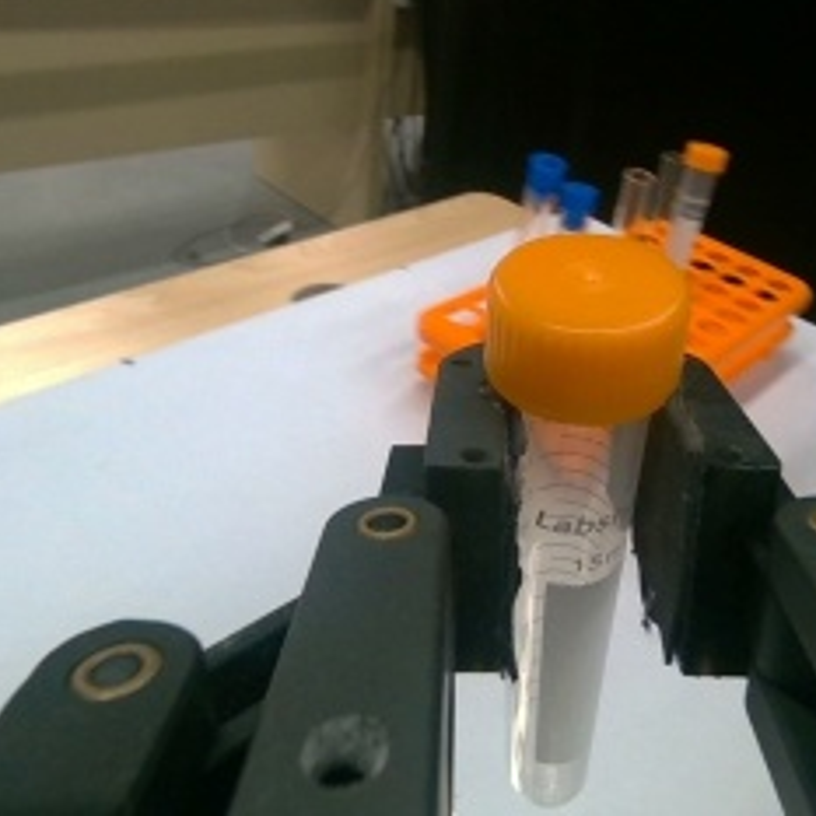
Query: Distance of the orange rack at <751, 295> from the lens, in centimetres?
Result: 46.5
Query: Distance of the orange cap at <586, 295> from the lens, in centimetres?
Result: 8.4
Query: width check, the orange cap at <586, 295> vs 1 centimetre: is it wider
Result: Yes
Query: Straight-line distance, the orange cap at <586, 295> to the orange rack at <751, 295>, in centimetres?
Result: 41.3
